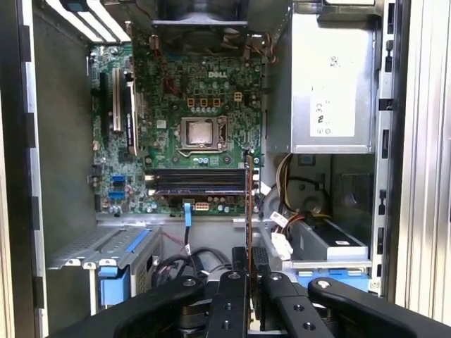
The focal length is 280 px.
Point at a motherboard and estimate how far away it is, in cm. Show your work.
Position in the image: (182, 114)
Edge pixels: (93, 123), (261, 123)
Apparent span = 261 - 93 = 168 px
Real span ≈ 24.4 cm
Depth = focal length · real span / apparent span = 280 · 24.4 / 168 = 40.7 cm
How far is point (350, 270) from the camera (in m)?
0.27
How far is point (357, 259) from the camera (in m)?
0.27
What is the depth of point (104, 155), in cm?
40.5
